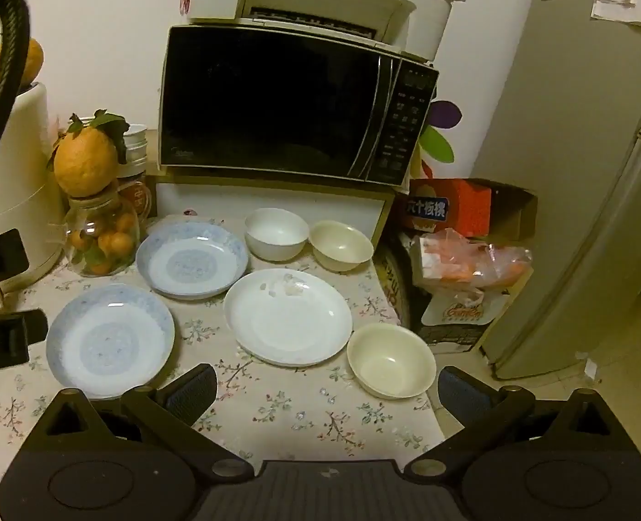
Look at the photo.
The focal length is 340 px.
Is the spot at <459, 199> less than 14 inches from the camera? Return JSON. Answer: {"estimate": false}
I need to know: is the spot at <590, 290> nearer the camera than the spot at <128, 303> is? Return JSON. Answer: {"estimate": false}
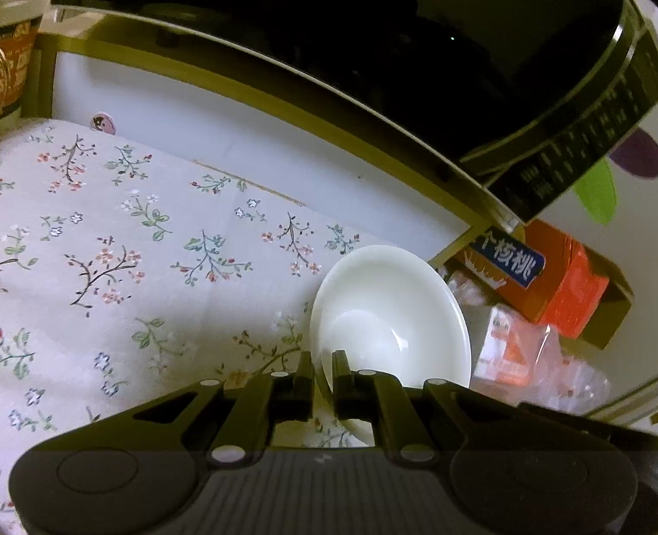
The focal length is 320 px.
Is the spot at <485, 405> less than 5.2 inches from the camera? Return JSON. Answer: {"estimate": true}
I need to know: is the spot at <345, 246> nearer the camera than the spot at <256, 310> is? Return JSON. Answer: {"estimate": false}
